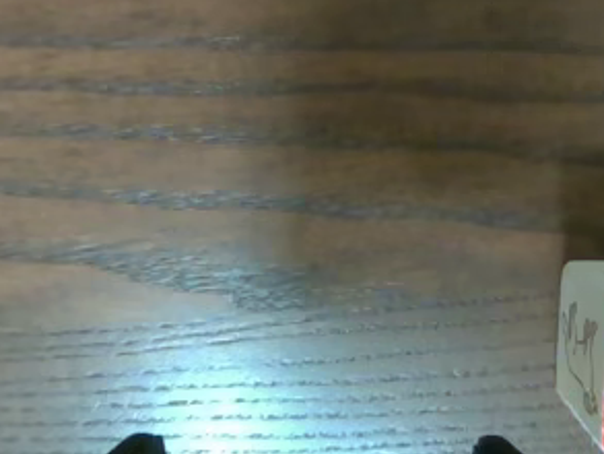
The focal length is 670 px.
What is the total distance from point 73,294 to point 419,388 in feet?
0.266

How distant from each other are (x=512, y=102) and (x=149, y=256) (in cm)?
8.5

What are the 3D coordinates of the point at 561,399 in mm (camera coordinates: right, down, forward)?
(57, 38, 146)

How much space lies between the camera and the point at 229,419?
0.154 metres

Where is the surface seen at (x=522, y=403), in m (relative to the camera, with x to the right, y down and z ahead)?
(0.049, 0.039, 0.147)

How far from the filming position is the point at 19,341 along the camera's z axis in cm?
15.6

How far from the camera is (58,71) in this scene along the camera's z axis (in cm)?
14.6

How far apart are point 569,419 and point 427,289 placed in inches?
1.70

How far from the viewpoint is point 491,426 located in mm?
149

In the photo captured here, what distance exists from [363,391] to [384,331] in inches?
0.58

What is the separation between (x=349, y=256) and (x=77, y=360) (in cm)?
6.7

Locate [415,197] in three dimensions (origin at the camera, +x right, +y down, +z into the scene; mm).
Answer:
(24, -6, 143)

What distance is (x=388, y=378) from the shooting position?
149mm

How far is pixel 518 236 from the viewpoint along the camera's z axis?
0.467 feet

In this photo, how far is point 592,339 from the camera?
0.123 meters

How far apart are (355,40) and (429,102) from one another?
0.020 metres

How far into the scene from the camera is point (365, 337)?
0.148 metres

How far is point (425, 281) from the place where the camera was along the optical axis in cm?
14.6
